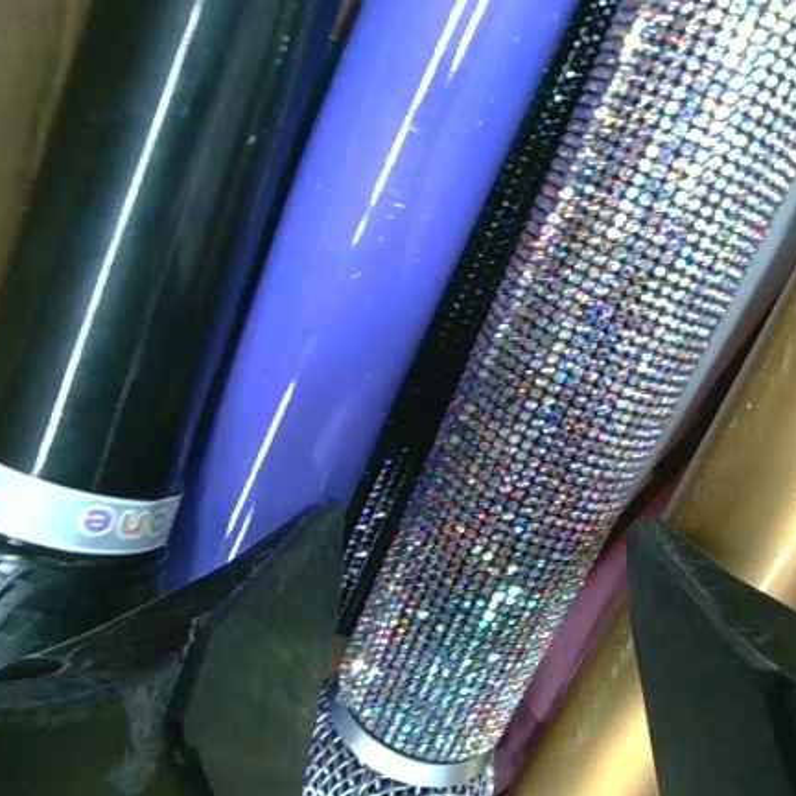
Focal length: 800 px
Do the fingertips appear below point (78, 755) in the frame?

no

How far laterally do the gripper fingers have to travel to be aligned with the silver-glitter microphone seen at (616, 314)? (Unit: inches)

0.8 inches right

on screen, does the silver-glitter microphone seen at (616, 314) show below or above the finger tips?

above

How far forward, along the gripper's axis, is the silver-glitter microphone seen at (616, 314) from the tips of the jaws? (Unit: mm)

13 millimetres

